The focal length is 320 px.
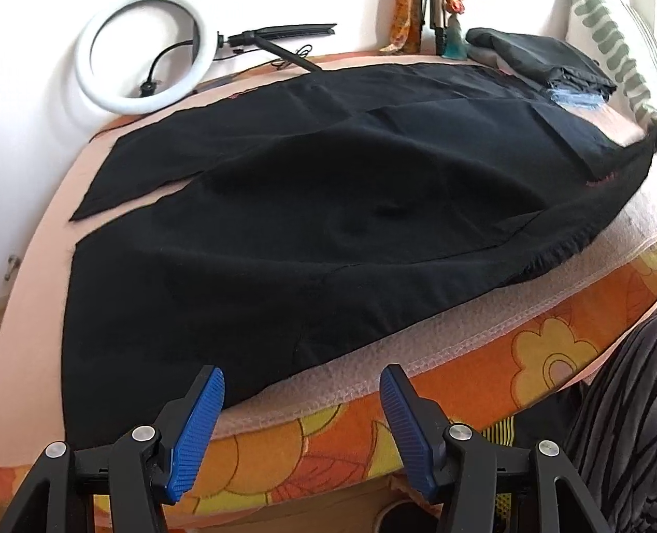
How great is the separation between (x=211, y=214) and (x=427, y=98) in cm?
28.7

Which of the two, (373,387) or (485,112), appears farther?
(485,112)

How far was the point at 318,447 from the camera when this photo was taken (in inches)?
4.65

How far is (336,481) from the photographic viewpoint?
4.28 inches

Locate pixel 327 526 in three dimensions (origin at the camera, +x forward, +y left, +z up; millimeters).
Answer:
(349, -8, -379)

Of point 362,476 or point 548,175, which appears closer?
point 362,476

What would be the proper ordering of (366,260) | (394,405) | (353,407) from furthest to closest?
(366,260), (353,407), (394,405)

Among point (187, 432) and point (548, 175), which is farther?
point (548, 175)

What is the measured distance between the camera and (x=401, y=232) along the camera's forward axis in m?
0.183

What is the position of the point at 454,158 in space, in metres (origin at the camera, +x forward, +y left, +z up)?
(0.193, -0.085, 0.073)

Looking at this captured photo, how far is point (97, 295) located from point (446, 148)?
0.267 meters

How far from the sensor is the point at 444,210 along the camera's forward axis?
0.626 feet

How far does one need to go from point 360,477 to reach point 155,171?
30.8 centimetres

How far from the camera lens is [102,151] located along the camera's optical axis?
14.37 inches

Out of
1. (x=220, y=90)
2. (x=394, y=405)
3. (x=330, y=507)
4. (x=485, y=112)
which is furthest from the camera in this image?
(x=220, y=90)

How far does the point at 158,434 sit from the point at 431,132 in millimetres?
241

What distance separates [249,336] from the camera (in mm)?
145

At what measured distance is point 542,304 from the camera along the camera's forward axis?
0.152m

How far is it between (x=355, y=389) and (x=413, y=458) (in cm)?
6.3

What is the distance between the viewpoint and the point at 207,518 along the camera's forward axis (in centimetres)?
10.0

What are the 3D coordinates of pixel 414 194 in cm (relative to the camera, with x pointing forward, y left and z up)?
(19.5, -5.5, 4.6)

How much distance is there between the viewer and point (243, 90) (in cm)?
40.9

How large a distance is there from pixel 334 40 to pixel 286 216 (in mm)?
534
